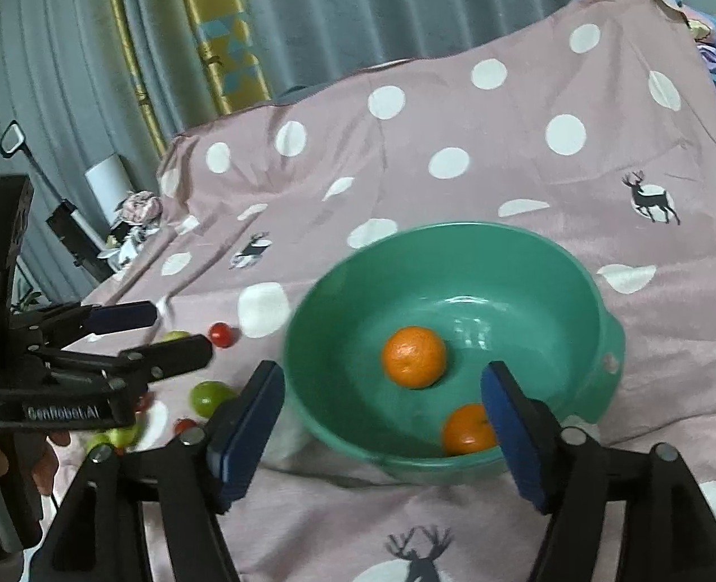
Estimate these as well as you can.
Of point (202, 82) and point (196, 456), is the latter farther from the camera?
No.
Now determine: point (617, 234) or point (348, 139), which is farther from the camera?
Point (348, 139).
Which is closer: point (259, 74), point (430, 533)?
Point (430, 533).
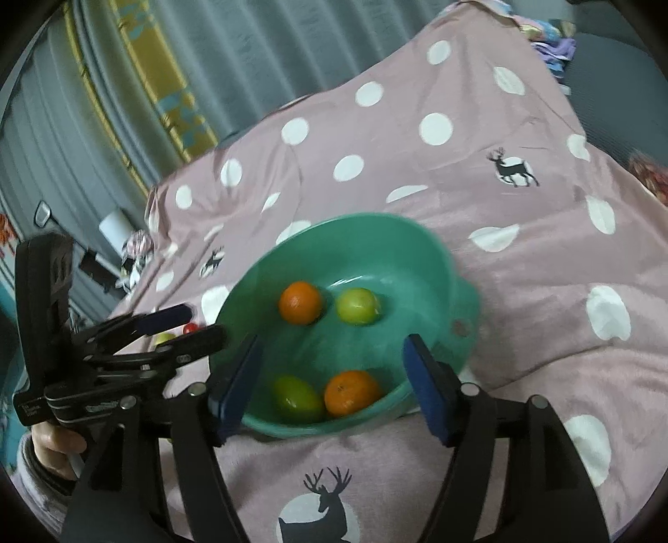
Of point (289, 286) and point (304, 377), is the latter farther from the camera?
No.
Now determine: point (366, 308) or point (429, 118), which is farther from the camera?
Point (429, 118).
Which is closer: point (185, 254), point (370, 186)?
Point (370, 186).
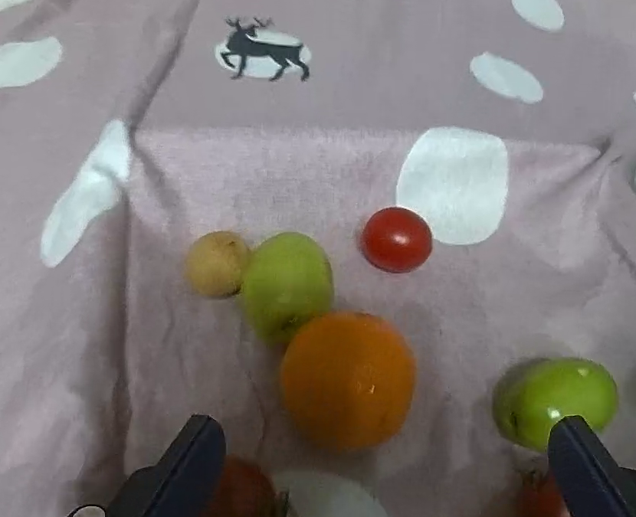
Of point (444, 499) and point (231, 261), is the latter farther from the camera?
Yes.
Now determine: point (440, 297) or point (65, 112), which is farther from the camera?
Point (65, 112).
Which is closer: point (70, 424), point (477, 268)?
Point (70, 424).
